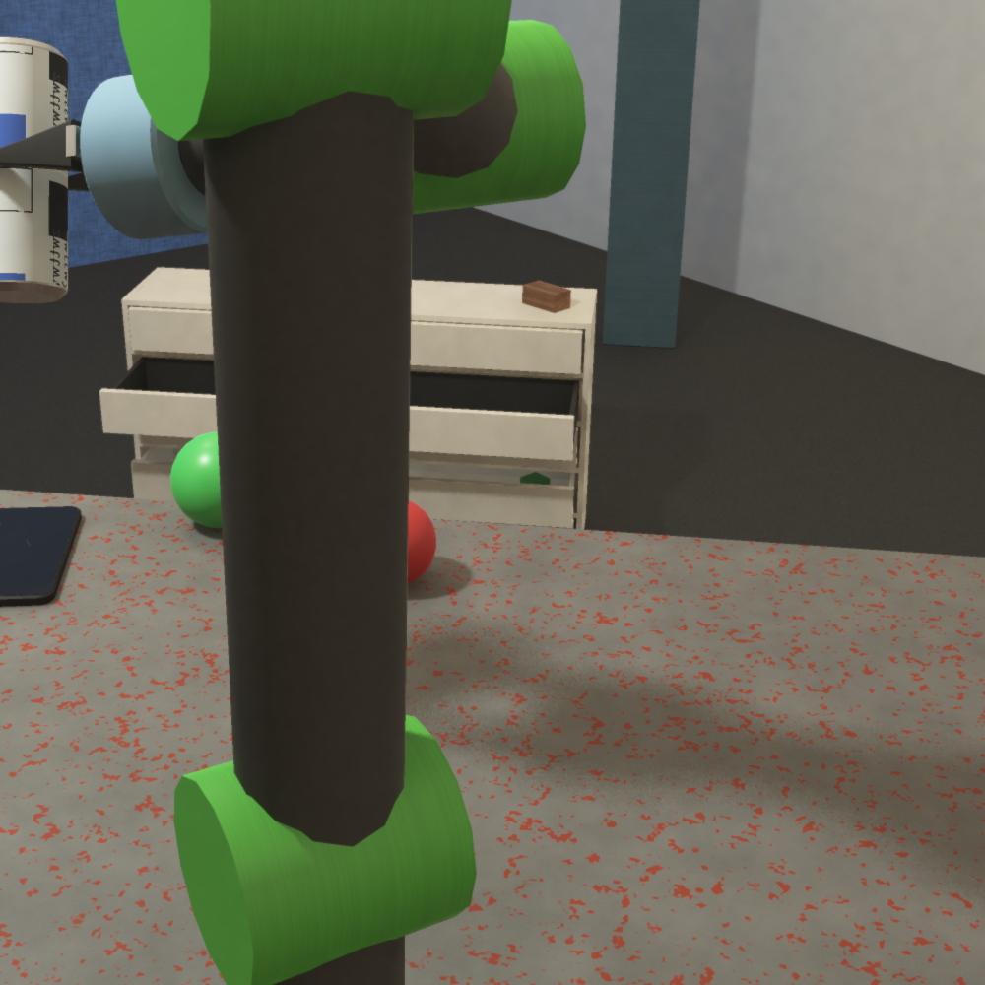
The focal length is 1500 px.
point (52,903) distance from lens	76.5 cm
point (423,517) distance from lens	106.3 cm
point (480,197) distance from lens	69.8 cm
